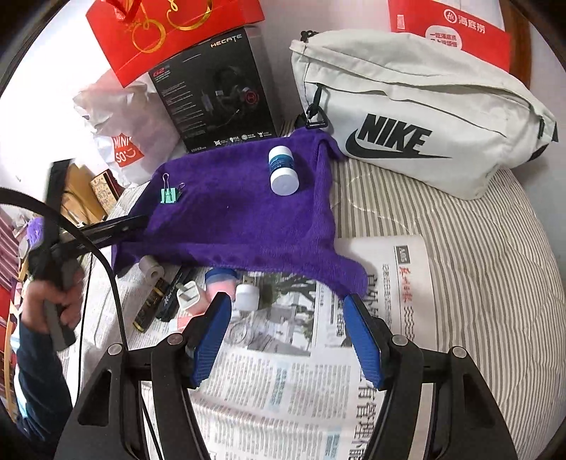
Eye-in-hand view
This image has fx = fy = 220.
Query: i need the depth for the white plug seen at (189, 295)
[cm]
Result: Roughly 20.1 cm from the viewpoint.
Query: How far do you reckon the small white jar seen at (284, 171) is from the purple towel seen at (241, 219) in cm?
Result: That's roughly 8.2 cm.
Query: Need to know the nearer one: the white Nike bag seen at (417, 117) or the grey tape roll seen at (151, 268).
Result: The white Nike bag sits closer.
Query: Which lies at a shorter distance from the camera: the mint binder clip seen at (168, 195) or the spot at pixel (362, 173)?
Result: It looks like the spot at pixel (362, 173) is nearer.
